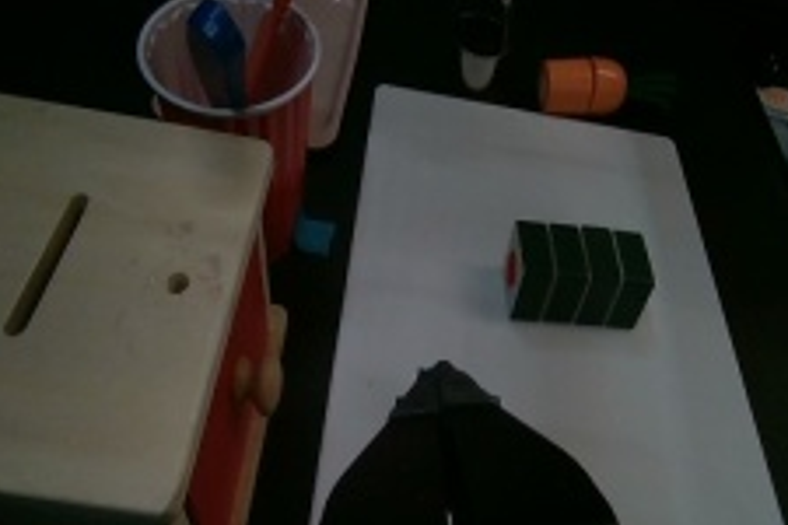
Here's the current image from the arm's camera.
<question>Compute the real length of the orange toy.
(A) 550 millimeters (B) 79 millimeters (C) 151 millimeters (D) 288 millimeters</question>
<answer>(B)</answer>
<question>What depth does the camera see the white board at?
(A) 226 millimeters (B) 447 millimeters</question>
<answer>(B)</answer>
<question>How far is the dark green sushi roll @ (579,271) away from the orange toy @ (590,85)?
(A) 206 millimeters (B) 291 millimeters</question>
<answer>(A)</answer>
